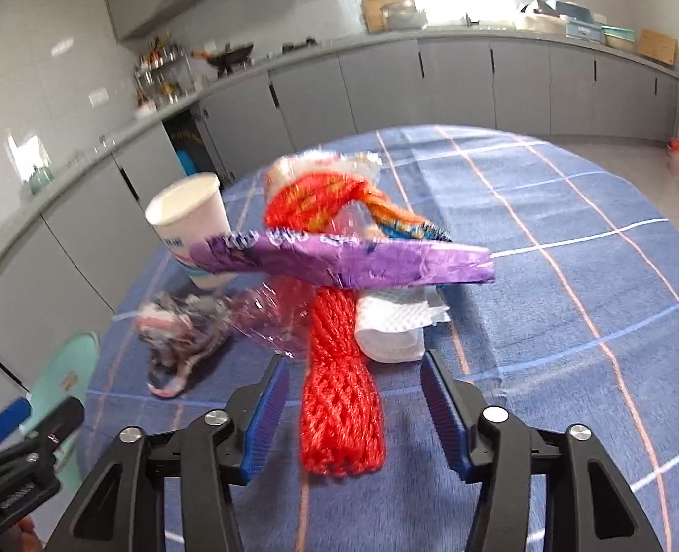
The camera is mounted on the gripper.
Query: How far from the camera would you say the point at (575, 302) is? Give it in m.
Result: Somewhere near 0.156 m.
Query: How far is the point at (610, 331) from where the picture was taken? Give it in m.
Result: Roughly 0.130 m.
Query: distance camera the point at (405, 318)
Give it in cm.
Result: That's 15.5 cm.
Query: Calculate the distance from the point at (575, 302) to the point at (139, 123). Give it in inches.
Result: About 55.5 in apart.
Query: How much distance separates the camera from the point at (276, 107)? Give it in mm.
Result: Estimated at 1495 mm.
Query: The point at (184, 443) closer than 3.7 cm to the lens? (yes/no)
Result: no
